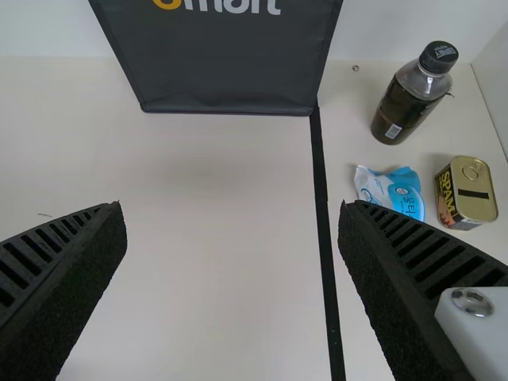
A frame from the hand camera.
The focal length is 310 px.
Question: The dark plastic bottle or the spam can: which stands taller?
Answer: the dark plastic bottle

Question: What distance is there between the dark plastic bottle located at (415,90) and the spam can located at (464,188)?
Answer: roughly 155mm

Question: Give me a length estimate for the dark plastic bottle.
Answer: roughly 166mm

